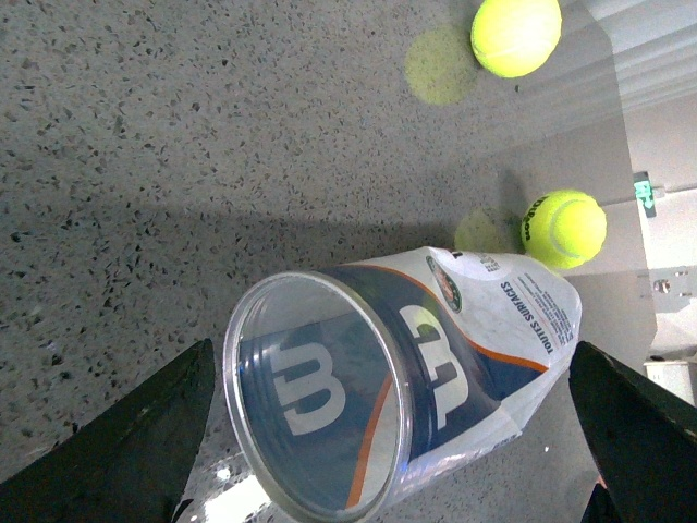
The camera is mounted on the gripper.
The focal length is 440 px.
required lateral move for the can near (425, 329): Right
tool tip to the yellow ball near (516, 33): 31.3 cm
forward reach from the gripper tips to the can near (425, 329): 3.0 cm
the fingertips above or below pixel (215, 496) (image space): Above
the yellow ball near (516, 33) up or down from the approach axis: Up
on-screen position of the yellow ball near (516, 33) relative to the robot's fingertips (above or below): Above
